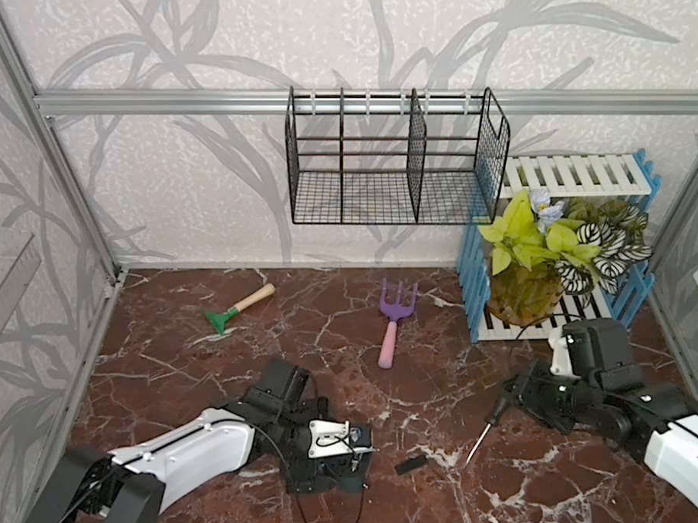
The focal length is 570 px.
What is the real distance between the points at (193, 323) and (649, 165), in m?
0.89
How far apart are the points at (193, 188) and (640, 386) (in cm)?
86.5
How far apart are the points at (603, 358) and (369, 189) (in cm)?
61.1
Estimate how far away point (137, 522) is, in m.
0.45
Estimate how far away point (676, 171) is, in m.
1.09
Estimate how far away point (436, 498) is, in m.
0.91
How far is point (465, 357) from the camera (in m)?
1.08
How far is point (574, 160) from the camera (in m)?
1.02
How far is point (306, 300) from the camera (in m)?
1.18
